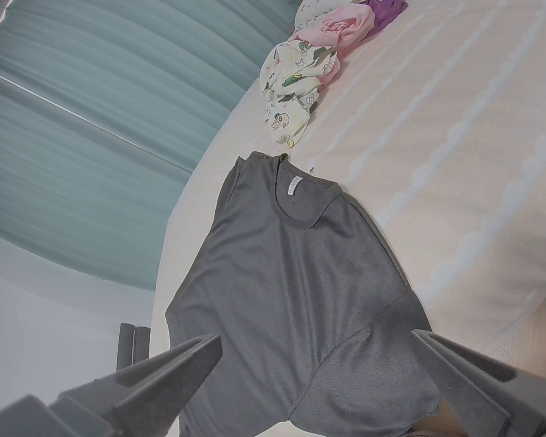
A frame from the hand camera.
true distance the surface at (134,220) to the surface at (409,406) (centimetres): 230.8
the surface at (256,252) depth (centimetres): 32.2
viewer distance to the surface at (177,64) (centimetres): 124.7
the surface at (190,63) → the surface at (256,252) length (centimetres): 161.0
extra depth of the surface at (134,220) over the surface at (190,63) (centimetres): 60.6
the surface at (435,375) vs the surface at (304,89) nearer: surface at (435,375)
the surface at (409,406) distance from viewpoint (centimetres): 9.3
